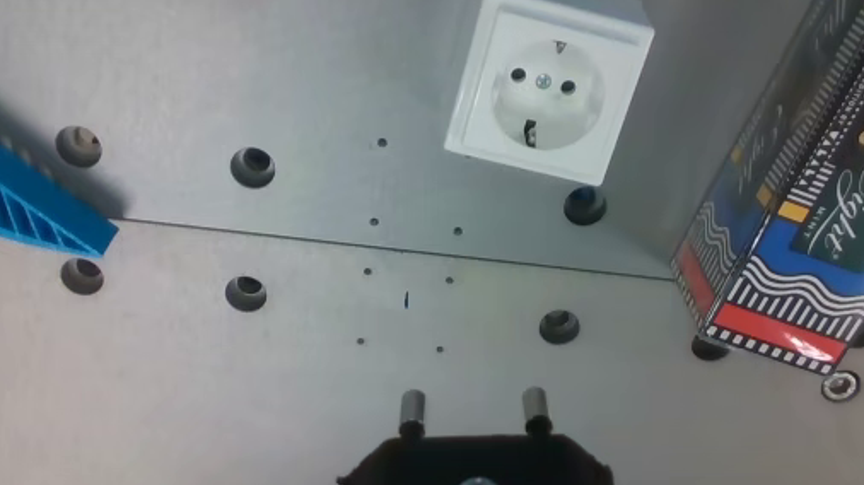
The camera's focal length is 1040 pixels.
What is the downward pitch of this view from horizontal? 64 degrees
